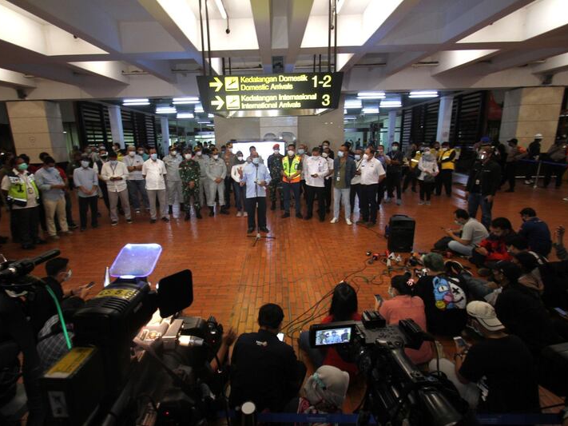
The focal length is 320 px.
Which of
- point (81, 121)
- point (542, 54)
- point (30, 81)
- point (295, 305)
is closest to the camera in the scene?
point (295, 305)

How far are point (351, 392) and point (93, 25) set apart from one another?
256 inches

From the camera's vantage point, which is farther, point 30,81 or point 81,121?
point 81,121

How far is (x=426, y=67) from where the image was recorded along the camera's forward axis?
11167 mm

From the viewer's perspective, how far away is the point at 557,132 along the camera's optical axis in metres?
12.8

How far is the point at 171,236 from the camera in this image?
6.70 meters

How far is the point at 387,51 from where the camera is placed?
23.2 ft

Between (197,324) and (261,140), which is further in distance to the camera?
(261,140)

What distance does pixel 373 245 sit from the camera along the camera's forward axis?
6094mm

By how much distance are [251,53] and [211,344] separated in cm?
629

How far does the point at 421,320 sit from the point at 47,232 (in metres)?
7.35

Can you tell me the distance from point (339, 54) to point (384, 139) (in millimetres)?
21497

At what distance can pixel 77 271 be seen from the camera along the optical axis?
5.03 meters

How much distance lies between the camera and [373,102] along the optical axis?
1755cm

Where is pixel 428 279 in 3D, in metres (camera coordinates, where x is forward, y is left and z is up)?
(3.16, -1.41, -0.65)

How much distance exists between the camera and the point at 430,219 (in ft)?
25.3

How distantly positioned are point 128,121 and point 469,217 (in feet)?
54.5

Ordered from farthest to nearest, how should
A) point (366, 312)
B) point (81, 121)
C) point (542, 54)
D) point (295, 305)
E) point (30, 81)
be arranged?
point (81, 121)
point (30, 81)
point (542, 54)
point (295, 305)
point (366, 312)

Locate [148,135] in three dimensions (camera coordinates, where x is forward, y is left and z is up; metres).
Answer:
(19.33, 8.46, 4.81)

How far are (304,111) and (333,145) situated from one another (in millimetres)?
6961

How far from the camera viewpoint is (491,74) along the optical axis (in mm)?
11271

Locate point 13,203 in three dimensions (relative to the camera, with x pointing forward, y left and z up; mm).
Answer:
(5725, 5065, 180)

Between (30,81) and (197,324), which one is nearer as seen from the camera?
(197,324)
